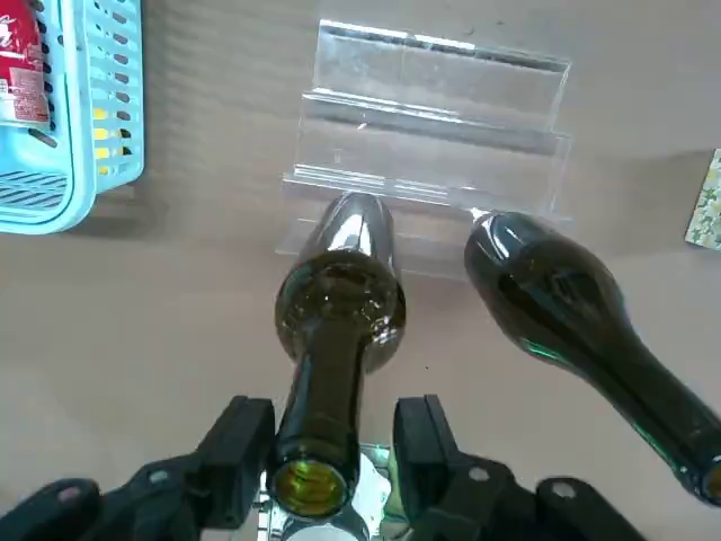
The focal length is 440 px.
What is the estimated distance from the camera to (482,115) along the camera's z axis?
0.532 metres

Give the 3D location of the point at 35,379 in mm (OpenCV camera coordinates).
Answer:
(-501, 159, 658)

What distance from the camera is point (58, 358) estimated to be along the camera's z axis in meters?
0.646

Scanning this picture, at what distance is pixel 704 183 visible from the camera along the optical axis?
551 millimetres

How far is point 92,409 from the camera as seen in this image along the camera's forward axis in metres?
0.673

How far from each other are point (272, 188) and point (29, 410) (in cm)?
53.0

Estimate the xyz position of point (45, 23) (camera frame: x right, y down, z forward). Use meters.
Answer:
(-0.372, -0.295, 0.507)

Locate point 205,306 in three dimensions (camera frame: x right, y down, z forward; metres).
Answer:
(-0.224, 0.044, 0.616)

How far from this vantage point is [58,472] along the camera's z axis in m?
0.713

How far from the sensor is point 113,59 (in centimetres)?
44.8

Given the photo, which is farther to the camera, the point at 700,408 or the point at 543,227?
the point at 543,227

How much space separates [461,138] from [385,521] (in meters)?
0.603

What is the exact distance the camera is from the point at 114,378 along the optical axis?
0.655 m

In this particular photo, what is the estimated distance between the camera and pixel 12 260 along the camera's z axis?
1.969ft

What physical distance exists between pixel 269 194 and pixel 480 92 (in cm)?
29.0

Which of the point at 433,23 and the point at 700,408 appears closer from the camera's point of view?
the point at 700,408

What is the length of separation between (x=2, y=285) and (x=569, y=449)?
2.879ft

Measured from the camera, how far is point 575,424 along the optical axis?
66.7cm

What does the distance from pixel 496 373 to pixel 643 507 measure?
369 mm

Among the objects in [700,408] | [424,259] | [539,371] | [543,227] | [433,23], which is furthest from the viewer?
[539,371]

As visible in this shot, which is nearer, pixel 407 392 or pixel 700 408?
pixel 700 408

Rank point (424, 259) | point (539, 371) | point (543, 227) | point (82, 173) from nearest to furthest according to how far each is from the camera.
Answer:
point (543, 227) → point (82, 173) → point (424, 259) → point (539, 371)

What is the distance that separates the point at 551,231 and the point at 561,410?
1.402 feet
